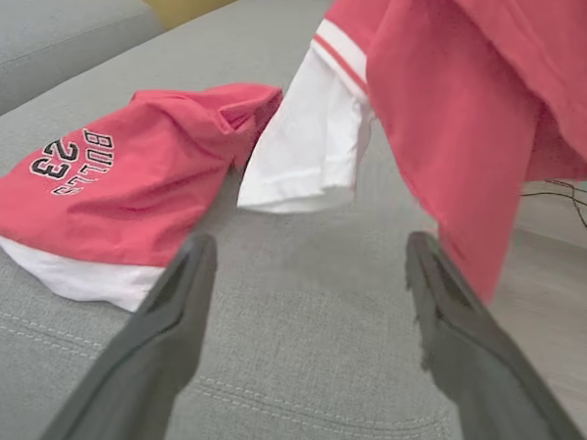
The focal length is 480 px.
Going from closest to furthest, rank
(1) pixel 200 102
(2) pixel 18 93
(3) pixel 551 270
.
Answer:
(1) pixel 200 102 < (2) pixel 18 93 < (3) pixel 551 270

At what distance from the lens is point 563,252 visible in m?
1.080

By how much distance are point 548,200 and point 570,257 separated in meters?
0.245

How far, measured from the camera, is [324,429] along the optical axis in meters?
0.321

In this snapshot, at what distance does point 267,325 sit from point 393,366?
0.308 feet

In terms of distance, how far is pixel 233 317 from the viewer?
0.348 m

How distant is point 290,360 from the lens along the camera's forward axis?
33.5 cm

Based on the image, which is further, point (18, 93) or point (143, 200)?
point (18, 93)

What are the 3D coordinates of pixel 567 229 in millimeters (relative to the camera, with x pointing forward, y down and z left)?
(1159, 25, -687)

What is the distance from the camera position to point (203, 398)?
0.326 metres

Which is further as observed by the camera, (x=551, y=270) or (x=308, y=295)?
(x=551, y=270)

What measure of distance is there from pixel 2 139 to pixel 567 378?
88.3 cm

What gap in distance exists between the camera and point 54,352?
1.103ft

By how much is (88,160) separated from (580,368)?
85.0cm

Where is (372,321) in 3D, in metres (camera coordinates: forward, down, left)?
(0.358, 0.075, -0.059)

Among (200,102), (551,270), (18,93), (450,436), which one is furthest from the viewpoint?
(551,270)

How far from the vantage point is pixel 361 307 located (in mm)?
364

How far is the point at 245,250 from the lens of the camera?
0.386 meters

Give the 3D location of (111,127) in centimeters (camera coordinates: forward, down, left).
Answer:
(36.0, -6.9, 13.6)

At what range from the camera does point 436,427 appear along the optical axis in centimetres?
33.4

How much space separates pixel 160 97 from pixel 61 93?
0.269 metres

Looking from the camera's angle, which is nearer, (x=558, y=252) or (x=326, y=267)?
(x=326, y=267)

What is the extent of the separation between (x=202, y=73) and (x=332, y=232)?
363 millimetres
